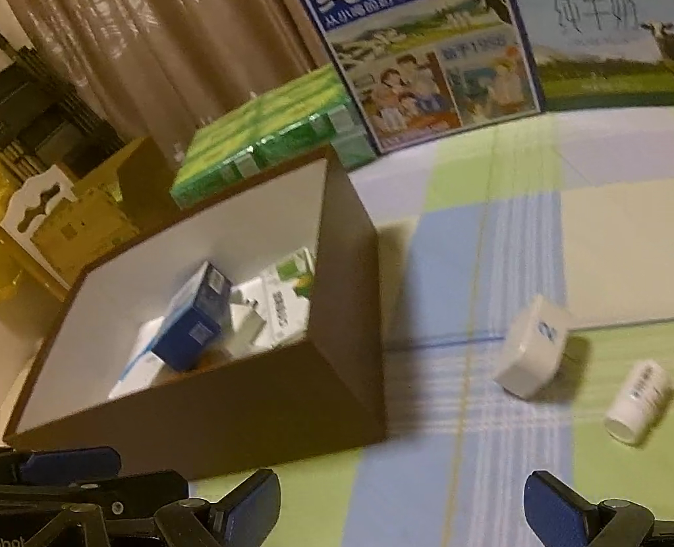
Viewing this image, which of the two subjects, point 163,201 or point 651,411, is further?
point 163,201

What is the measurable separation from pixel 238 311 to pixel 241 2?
134.6cm

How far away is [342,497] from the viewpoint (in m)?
0.309

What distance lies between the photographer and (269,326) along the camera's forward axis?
481 millimetres

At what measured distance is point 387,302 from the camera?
0.432m

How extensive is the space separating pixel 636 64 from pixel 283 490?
1.853 ft

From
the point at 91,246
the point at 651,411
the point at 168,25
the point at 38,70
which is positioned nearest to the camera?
the point at 651,411

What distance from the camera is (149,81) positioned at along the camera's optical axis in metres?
1.671

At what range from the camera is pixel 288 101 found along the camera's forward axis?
2.247 feet

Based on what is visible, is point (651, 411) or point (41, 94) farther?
point (41, 94)

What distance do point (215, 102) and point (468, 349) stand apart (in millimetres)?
1624

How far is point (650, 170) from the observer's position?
0.404m

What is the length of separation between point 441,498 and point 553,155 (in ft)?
1.242

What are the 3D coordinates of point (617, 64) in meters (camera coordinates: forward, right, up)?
(0.464, 0.305, 0.256)

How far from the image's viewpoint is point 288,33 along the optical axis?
1438mm

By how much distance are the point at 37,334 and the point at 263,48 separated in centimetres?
127.9

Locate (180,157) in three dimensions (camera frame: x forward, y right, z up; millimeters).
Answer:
(1880, -628, 477)

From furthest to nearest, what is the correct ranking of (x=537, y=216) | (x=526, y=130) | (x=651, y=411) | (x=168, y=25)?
(x=168, y=25)
(x=526, y=130)
(x=537, y=216)
(x=651, y=411)

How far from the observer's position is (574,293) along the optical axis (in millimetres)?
344

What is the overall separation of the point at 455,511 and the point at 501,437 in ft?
0.187

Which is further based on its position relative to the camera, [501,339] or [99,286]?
[99,286]

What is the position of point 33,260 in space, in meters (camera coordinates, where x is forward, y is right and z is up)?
(1.317, -0.936, 0.078)

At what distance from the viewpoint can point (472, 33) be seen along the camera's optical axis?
507 mm
